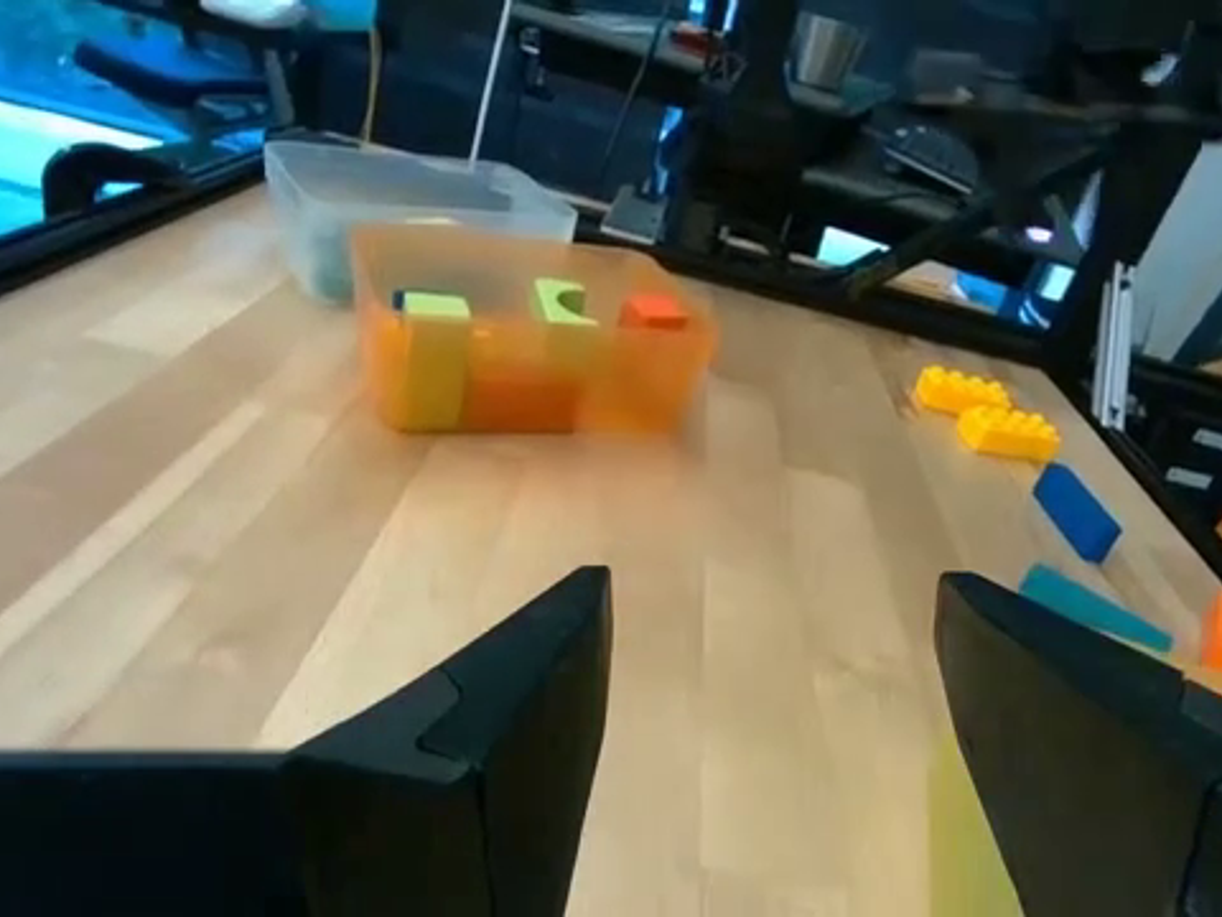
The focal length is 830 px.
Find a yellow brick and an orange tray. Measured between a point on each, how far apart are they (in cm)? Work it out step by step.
Yellow brick: at (953, 390), depth ≈ 61.4 cm
Orange tray: at (487, 360), depth ≈ 41.2 cm
Offset in the image plane ≈ 30.0 cm
Depth offset = 61.4 - 41.2 = 20.2 cm
Distance = sqrt(offset in the image plane^2 + depth offset^2) = sqrt(30.0^2 + 20.2^2) = 36.2 cm
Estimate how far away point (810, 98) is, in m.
1.013
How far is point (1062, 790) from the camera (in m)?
0.076
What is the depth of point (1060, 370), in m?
0.772
